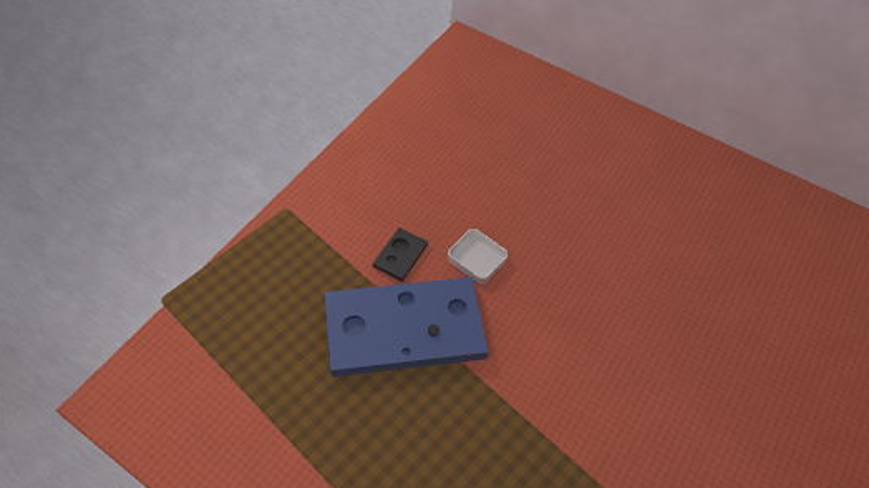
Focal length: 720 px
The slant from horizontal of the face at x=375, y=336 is 1°.
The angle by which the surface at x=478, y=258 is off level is 0°.
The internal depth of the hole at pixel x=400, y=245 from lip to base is 0.008m.
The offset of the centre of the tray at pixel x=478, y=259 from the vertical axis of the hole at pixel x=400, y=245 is 0.107m.
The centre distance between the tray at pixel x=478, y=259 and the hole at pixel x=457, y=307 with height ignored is 0.093m.
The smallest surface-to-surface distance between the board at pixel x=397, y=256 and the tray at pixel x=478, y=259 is 0.032m.
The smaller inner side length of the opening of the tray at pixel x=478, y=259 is 0.056m.
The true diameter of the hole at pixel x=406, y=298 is 0.022m.
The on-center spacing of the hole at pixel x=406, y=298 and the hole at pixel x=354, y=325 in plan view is 0.076m.
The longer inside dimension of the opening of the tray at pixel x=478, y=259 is 0.062m.
